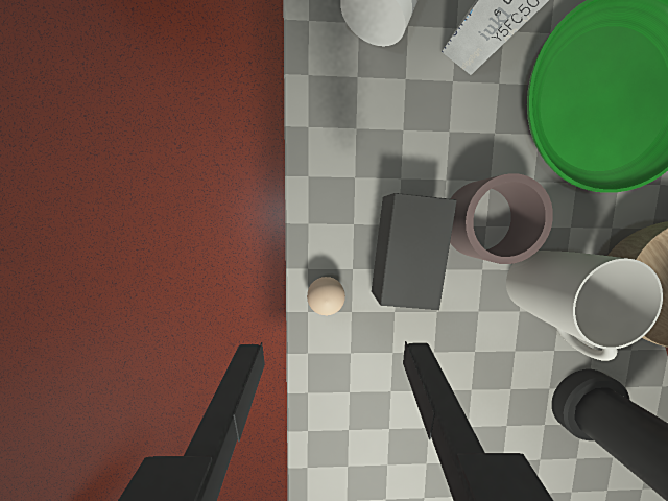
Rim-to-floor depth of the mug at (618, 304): 9cm
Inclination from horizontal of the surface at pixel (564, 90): 0°
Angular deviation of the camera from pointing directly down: 8°
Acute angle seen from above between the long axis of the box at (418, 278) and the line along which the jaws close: 84°
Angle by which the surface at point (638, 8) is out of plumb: 59°
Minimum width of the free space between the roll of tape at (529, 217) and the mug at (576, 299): 2cm
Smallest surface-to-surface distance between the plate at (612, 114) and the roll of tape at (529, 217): 4cm
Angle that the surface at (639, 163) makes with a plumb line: 70°
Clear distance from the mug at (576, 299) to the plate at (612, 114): 7cm
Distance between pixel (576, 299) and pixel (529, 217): 10cm
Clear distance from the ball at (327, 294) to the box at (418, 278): 3cm
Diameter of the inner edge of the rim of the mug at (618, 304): 8cm
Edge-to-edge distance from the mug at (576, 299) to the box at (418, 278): 10cm
